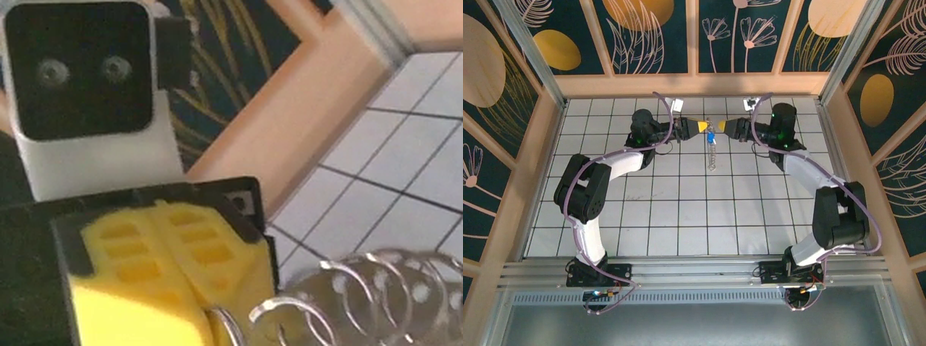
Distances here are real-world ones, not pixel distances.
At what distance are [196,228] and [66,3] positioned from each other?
7.3 cm

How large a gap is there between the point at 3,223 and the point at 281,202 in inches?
24.70

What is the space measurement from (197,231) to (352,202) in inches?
20.19

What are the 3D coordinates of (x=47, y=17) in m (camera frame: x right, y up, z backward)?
(-0.051, 0.043, -0.177)

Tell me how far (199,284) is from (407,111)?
61.8cm

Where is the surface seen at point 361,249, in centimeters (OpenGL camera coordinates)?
(12.9, -7.6, -58.2)

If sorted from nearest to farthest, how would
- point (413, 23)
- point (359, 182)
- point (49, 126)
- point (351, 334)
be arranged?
point (351, 334) < point (49, 126) < point (359, 182) < point (413, 23)

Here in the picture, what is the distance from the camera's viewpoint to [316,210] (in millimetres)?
707

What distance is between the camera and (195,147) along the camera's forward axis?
2.631ft

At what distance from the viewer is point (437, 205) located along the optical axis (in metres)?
0.540

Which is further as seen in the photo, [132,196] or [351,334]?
[132,196]

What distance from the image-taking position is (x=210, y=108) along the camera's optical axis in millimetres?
801

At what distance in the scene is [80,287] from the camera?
0.453ft

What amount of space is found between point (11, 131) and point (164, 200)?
1.965 ft

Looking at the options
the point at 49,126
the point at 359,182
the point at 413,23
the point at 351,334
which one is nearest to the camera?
the point at 351,334

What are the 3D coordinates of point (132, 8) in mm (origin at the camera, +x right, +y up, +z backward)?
(-28, 48, -184)

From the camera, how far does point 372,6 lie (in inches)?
32.17

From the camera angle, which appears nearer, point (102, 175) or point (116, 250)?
point (116, 250)

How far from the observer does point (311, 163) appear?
80.7 cm

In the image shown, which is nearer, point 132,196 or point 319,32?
point 132,196

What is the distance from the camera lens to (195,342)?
12.6 centimetres

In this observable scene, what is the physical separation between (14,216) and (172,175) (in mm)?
52

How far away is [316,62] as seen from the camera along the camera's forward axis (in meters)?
0.834
